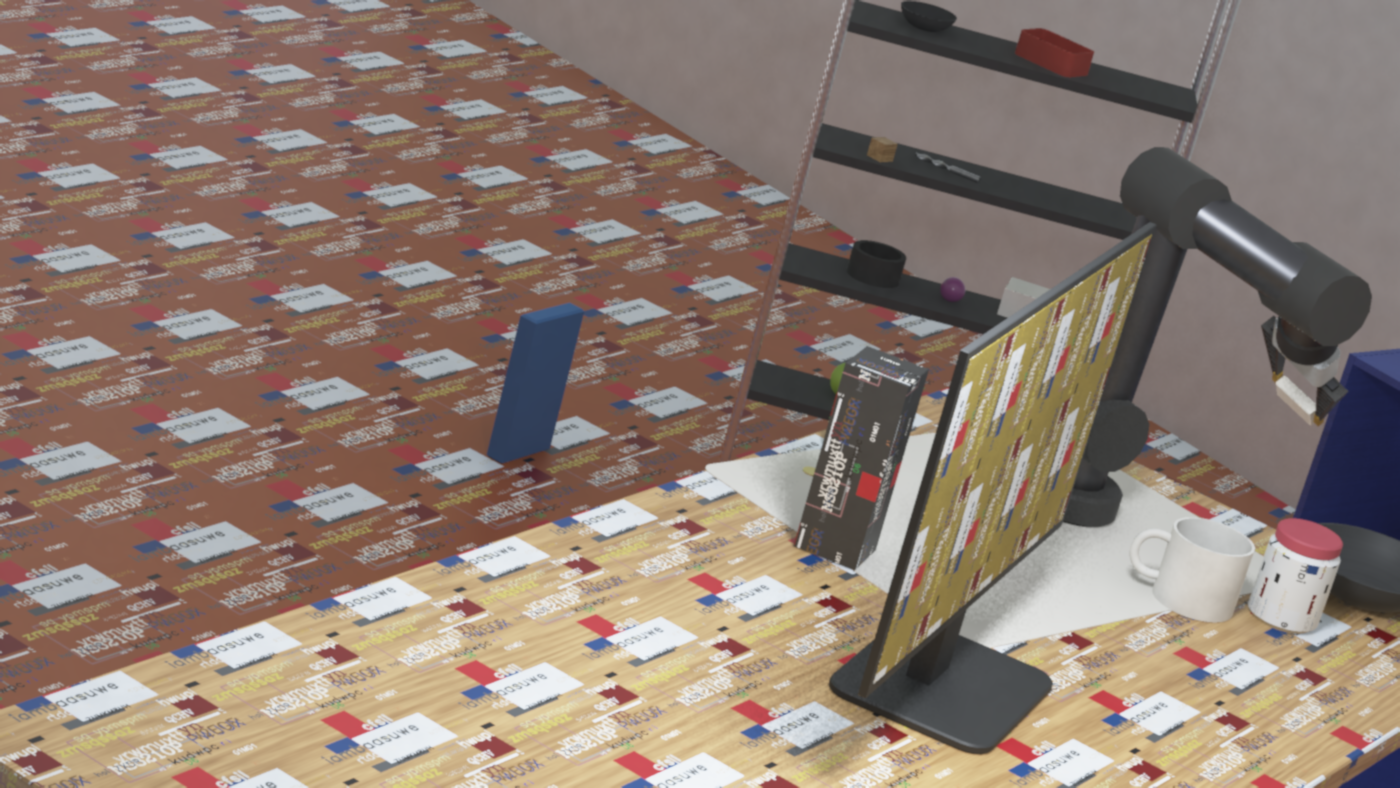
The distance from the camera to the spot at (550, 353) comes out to 573cm.
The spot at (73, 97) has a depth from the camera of 695cm.
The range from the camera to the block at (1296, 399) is 382cm.
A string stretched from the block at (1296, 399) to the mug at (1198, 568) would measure 40cm.
